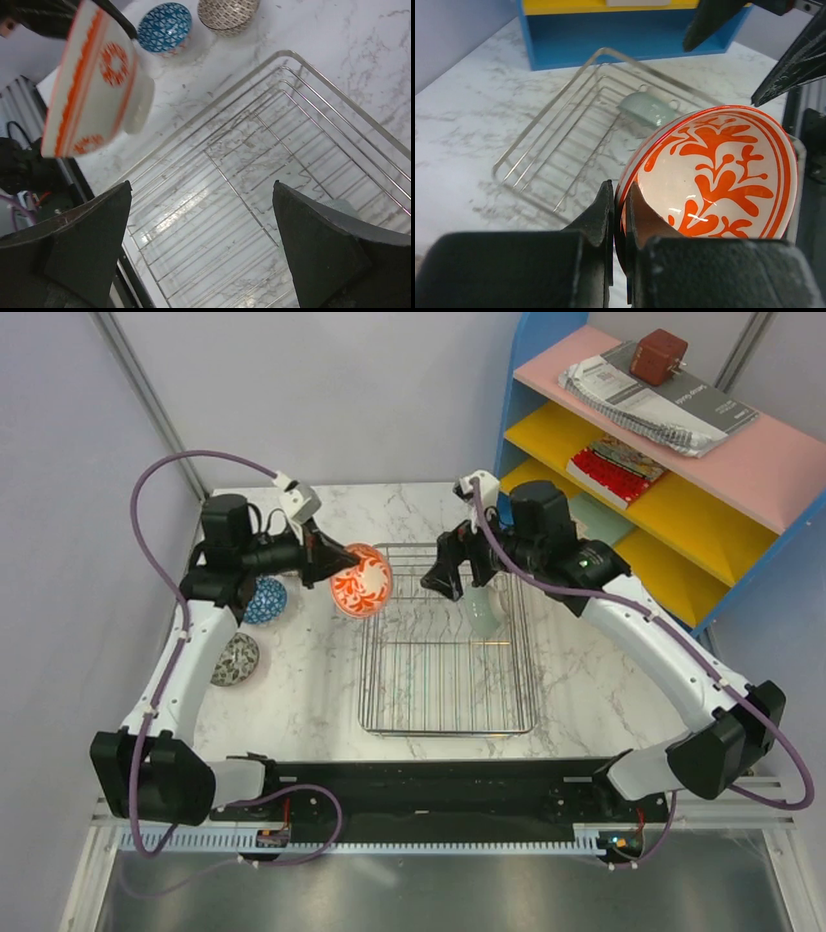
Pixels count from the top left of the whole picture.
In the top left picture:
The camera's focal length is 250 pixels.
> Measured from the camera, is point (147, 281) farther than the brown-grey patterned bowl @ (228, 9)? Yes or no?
No
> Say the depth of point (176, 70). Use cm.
Close to 52.9 centimeters.
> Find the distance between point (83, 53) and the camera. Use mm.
139 millimeters.
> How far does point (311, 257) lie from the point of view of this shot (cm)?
9.8 centimeters.
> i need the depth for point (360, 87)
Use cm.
Looks like 42.3 centimeters.
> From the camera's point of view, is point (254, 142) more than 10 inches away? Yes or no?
Yes
